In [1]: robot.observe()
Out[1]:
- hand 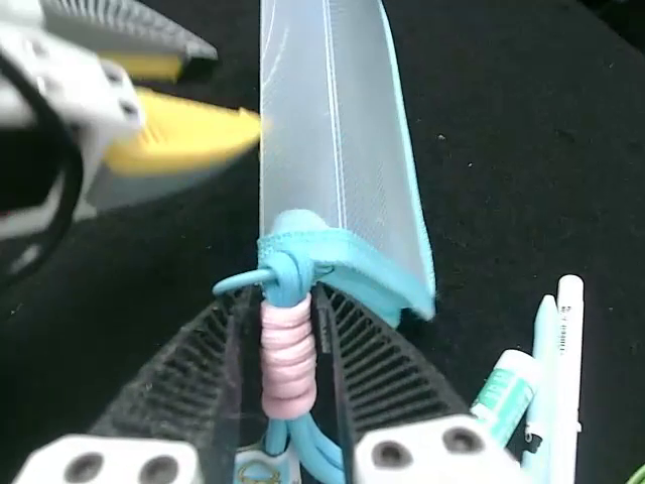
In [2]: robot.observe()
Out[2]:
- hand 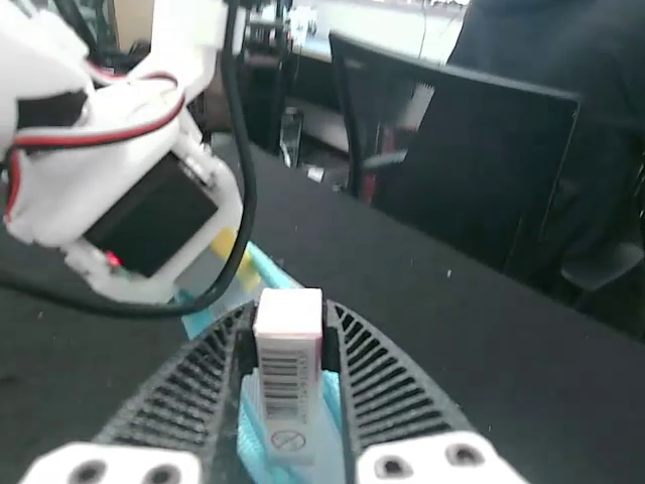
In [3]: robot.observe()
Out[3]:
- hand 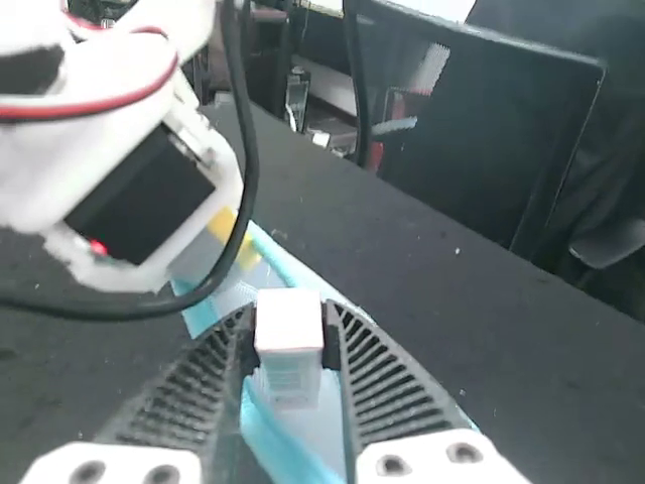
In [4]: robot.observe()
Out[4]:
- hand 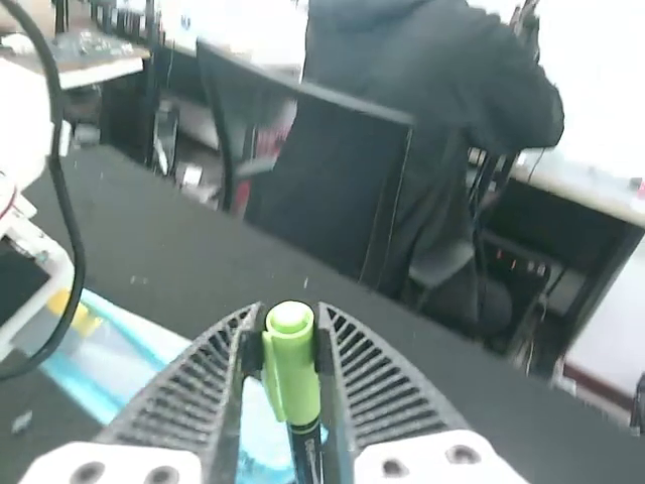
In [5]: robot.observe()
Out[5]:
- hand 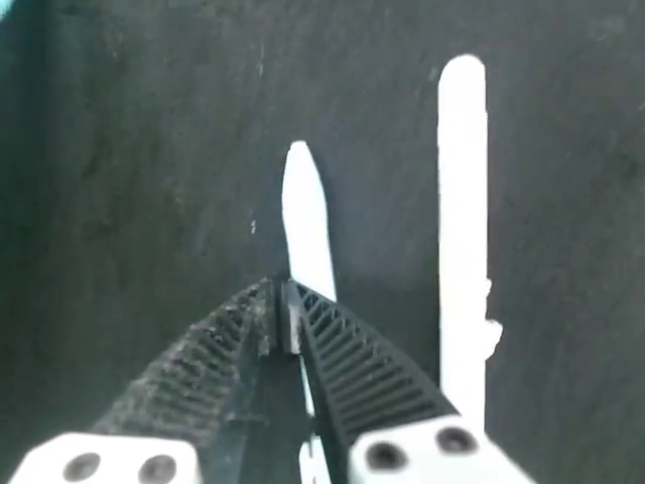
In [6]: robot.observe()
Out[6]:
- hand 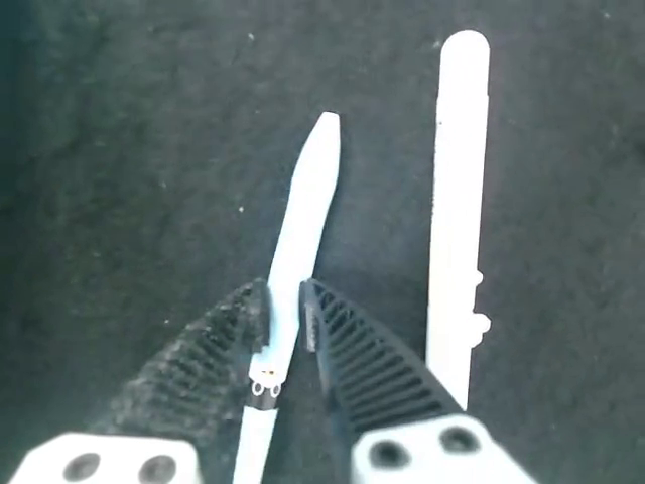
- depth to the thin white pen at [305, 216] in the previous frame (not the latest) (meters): 0.126
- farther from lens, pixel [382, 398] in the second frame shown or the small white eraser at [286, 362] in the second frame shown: small white eraser at [286, 362] in the second frame shown
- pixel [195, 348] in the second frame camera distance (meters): 0.107
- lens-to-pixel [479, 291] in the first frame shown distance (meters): 0.246
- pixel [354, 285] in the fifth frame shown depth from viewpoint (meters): 0.133
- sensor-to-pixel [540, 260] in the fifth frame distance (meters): 0.139
